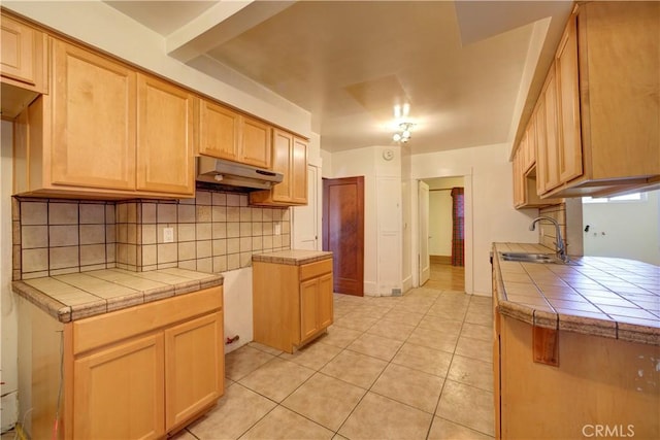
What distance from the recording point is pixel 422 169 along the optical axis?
15.1ft

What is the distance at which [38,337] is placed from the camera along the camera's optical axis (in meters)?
1.26

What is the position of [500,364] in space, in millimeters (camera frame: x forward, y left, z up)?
(1121, -728, -616)

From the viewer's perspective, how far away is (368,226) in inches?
169

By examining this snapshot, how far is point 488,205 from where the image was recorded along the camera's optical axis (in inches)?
161

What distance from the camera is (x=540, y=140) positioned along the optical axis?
1.87 meters

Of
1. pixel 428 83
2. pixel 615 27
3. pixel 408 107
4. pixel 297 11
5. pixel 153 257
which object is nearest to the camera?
pixel 615 27

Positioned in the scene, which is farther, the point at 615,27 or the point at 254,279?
the point at 254,279

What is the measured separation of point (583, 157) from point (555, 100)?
20.7 inches

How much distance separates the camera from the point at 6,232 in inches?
56.3

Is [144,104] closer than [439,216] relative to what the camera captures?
Yes

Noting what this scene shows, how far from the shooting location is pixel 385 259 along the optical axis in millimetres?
4246

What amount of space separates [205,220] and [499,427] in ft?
7.37

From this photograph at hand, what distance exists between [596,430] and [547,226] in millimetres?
2959

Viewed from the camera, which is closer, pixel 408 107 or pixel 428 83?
pixel 428 83

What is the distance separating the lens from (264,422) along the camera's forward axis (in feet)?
5.12

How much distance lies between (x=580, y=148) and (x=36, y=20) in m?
2.51

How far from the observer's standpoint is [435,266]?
689cm

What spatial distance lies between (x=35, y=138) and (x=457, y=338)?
3.45 meters

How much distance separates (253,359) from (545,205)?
11.7ft

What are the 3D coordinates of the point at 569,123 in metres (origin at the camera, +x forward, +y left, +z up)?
(1.27, -1.16, 0.47)

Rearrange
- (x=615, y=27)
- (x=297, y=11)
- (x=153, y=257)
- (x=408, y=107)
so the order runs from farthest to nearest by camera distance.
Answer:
(x=408, y=107) → (x=153, y=257) → (x=297, y=11) → (x=615, y=27)

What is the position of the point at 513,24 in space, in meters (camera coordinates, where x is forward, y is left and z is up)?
(1.27, -0.89, 0.95)
